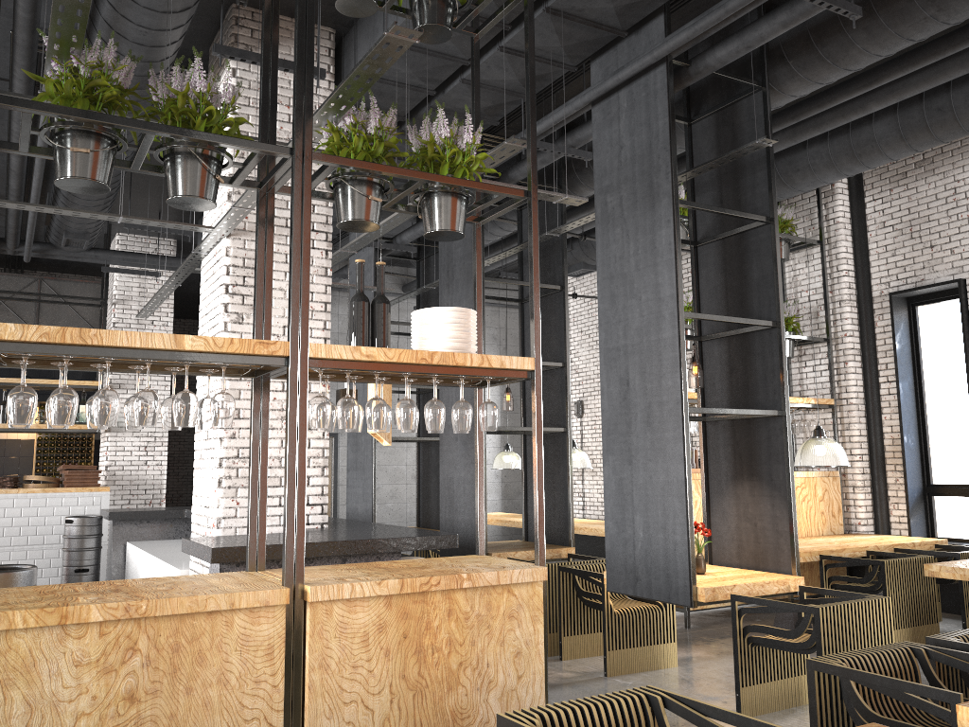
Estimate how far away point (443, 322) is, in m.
4.226
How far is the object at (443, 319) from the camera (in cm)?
425.0
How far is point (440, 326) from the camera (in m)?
4.222
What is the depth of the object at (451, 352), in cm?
422.5
